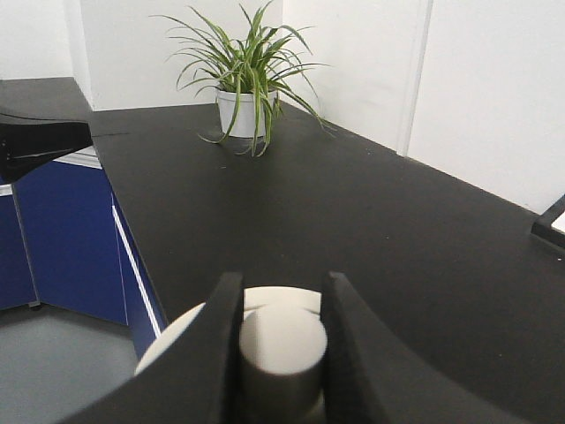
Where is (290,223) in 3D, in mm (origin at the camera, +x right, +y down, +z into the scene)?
(7, 48, 783)

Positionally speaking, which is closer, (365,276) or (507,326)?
(507,326)

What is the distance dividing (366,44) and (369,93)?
13.3 centimetres

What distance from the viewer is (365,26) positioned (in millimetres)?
1214

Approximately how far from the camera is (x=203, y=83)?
1.547m

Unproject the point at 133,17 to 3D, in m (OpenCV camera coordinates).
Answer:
(-0.474, -0.560, 1.348)

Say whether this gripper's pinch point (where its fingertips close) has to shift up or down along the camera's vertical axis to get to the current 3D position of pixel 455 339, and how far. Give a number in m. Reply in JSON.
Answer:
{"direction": "down", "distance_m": 0.145}

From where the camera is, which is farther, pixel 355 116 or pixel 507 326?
pixel 355 116

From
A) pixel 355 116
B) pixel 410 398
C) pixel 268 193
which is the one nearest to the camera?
pixel 410 398

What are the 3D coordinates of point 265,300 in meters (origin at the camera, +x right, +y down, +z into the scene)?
(-0.007, 0.034, 0.141)

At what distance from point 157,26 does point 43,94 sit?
1.838 feet

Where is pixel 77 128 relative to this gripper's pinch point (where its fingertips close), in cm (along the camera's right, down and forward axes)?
(-17.9, -8.9, 25.1)

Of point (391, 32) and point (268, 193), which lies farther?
point (391, 32)

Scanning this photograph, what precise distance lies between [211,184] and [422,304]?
1.665 ft

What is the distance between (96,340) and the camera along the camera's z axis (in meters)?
1.466

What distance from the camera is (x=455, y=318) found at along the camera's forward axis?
57.2 centimetres

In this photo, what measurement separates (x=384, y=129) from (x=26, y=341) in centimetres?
135.4

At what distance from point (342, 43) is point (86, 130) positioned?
1.074m

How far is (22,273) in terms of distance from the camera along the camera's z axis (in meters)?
1.478

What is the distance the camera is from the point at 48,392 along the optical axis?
4.190 feet

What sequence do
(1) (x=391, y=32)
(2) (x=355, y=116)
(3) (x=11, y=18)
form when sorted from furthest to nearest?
(3) (x=11, y=18) → (2) (x=355, y=116) → (1) (x=391, y=32)

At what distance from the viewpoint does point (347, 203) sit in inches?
34.27

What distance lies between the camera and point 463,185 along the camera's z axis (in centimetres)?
99.0

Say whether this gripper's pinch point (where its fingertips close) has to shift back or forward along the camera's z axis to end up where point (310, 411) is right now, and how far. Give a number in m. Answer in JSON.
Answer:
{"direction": "back", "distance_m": 0.019}

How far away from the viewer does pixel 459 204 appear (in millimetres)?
890

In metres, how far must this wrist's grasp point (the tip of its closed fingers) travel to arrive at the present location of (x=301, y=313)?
0.009

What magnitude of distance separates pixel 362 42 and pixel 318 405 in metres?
1.248
